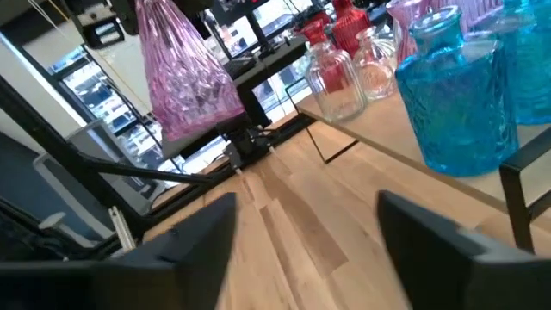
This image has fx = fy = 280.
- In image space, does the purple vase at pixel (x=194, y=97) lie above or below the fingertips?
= above
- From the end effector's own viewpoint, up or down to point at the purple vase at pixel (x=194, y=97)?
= up
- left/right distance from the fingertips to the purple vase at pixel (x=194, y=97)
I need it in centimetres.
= left by 7.5
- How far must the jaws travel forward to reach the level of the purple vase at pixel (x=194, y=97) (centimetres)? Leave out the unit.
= 11.2
